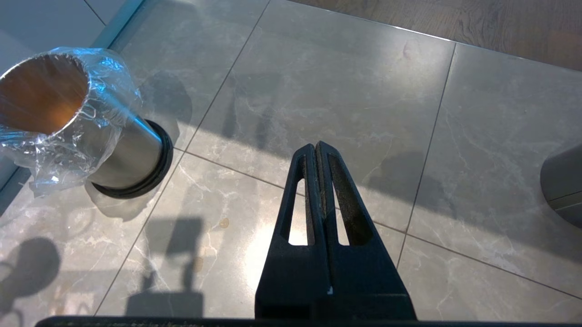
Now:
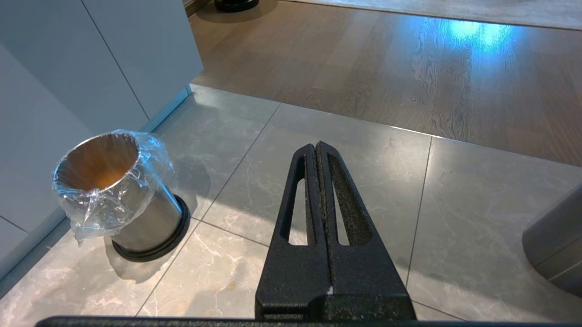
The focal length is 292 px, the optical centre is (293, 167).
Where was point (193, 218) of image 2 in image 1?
[177, 148]
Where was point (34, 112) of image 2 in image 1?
out of view
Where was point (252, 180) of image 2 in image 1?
[240, 101]
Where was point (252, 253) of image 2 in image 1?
[244, 187]
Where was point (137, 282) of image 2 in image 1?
[124, 220]
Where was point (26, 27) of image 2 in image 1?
out of view
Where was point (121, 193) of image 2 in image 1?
[75, 139]
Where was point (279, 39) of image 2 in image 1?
out of view
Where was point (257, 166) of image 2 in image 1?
[245, 84]
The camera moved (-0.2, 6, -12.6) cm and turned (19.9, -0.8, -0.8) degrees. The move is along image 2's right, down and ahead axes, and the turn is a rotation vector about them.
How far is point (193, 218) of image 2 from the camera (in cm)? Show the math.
Match in image 1: (177, 148)
Lens distortion: small
Corrected for the turn = (177, 148) rotated by (-19.9, 0.8, 0.8) degrees = (177, 250)
Shift in y = 250 - 218 = 32 px
Pixels from centre = 250 - 167 = 83 px
Depth = (focal length * move down - pixels from centre * move ahead) / shift = (292 * 6 - 83 * (-12.6)) / 32 = (1752 - (-1045.8)) / 32 = 2797.8 / 32 = 87.4 cm
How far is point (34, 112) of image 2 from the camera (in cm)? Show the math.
Match in image 1: out of view, so can't triangulate
Depth ~ 70.4 cm
